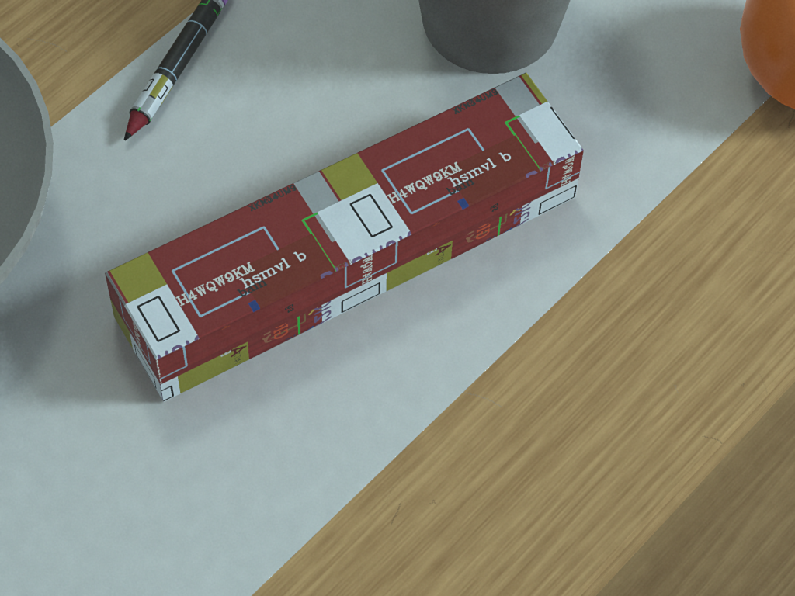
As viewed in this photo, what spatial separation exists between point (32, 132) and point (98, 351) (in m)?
0.098

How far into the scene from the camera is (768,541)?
1.839 metres

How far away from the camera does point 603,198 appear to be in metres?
0.916

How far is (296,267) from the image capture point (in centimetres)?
85.0

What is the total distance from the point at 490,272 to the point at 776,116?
0.155m

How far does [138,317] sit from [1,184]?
10.5 centimetres

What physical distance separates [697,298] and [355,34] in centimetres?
20.1

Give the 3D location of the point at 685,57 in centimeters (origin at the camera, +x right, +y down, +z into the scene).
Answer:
(13.1, -11.0, 95.4)

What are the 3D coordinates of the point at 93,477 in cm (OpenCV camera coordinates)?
(-12.3, 7.3, 84.7)

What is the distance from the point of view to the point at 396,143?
881mm

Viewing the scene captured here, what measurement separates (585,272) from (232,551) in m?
0.196

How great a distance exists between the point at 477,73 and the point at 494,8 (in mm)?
61

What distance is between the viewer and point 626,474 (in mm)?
852

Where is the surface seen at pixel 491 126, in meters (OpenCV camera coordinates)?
(0.040, -0.073, 0.886)

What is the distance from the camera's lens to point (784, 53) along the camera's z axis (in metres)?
0.895

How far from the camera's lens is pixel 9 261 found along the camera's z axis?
0.837m

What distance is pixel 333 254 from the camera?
33.61 inches

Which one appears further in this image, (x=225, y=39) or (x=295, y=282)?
(x=225, y=39)

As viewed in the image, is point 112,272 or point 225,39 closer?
point 112,272

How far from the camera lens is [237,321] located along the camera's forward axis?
33.09 inches
